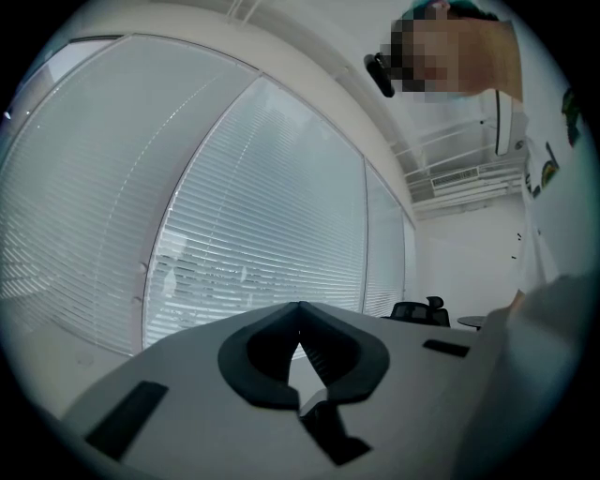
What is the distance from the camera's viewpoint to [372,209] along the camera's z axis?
1119 mm

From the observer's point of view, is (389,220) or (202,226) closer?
(202,226)

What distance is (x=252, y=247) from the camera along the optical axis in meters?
0.50

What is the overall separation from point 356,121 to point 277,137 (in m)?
1.34

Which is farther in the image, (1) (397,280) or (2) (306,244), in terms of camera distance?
(1) (397,280)

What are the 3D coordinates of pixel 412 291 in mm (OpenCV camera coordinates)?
(1836, 844, 1877)

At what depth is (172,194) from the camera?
346mm

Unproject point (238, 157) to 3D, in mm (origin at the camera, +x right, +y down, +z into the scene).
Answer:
(-249, -329, 497)

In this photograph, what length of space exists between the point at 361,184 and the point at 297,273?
3.030 feet

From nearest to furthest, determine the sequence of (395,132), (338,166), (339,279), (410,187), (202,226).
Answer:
1. (202,226)
2. (339,279)
3. (338,166)
4. (395,132)
5. (410,187)

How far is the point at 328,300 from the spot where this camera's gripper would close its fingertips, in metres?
0.65

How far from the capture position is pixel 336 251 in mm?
770

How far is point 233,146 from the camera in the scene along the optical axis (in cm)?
48.7

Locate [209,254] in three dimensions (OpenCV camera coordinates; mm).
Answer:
(-291, 48, 407)

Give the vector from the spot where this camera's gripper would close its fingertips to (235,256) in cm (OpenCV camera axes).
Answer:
(-23.0, 0.5, 34.9)

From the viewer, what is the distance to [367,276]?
3.076 feet

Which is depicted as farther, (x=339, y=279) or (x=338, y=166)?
(x=338, y=166)

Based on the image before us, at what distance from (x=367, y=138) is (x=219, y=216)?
1.81 meters

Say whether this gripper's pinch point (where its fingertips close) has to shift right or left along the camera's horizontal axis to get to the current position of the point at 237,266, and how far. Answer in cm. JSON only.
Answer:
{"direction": "left", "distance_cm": 22.4}

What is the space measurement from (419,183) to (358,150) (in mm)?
2343

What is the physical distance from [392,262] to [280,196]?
4.280 feet

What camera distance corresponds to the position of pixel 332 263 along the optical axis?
740 millimetres

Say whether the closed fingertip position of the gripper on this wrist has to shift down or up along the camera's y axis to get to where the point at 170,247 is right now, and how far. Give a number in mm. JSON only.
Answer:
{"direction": "up", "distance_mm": 31}

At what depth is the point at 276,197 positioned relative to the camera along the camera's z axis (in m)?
0.58

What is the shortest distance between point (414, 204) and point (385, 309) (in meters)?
2.44

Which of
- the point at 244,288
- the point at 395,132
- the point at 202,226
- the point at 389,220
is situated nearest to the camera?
the point at 202,226

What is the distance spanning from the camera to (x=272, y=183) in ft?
1.90
